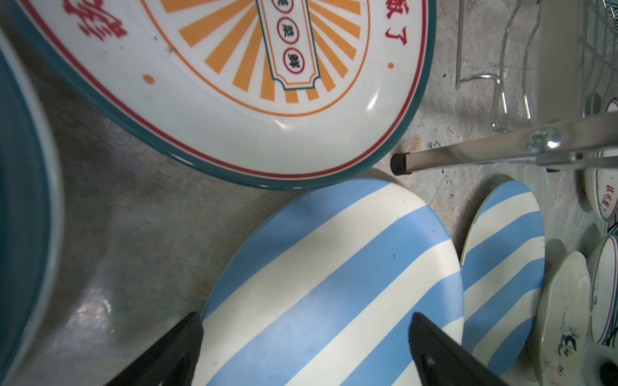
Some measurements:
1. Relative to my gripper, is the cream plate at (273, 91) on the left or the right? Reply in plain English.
With the gripper as reference, the cream plate at (273, 91) sits to the left.
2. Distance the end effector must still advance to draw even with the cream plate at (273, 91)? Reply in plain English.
Along the gripper's pointing direction, the cream plate at (273, 91) lies ahead of the fingertips by 6.3 centimeters.
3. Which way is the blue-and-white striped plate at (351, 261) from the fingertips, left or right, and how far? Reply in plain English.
To line the gripper up with the blue-and-white striped plate at (351, 261), it needs to move 3.1 centimeters right.
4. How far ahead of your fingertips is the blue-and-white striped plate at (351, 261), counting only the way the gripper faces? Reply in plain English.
The forward offset of the blue-and-white striped plate at (351, 261) from the gripper's fingertips along the tool axis is 4.7 centimeters.
